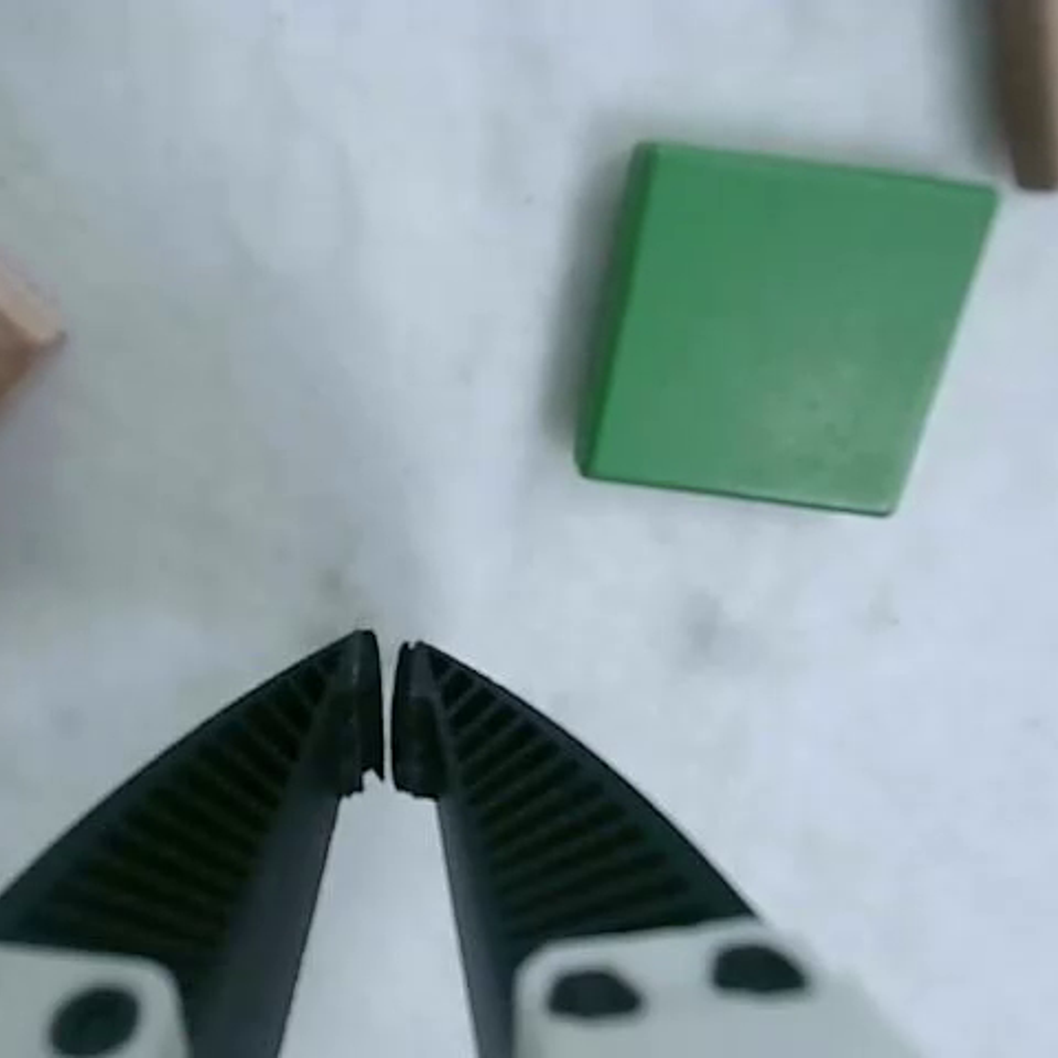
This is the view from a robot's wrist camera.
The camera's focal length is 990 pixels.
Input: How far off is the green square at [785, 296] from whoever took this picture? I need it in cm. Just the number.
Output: 10.1
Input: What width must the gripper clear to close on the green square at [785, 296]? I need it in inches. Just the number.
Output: 1.4
